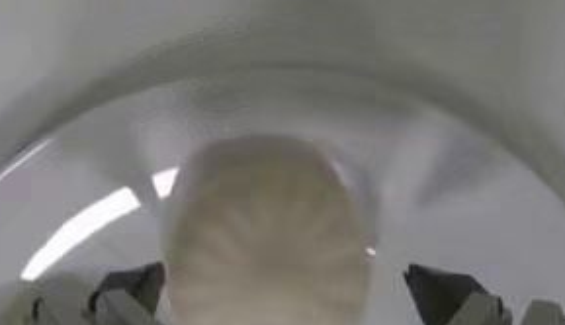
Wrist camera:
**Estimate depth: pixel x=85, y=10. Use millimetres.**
Depth: 260 millimetres.

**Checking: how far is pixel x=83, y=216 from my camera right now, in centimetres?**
Pixel x=83, y=216 sits about 24 centimetres away.

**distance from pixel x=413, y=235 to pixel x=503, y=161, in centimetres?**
roughly 5 centimetres

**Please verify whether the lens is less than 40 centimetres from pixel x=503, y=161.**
Yep

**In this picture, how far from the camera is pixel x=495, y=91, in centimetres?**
The depth is 28 centimetres.

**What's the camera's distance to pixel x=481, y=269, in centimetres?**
The depth is 27 centimetres.

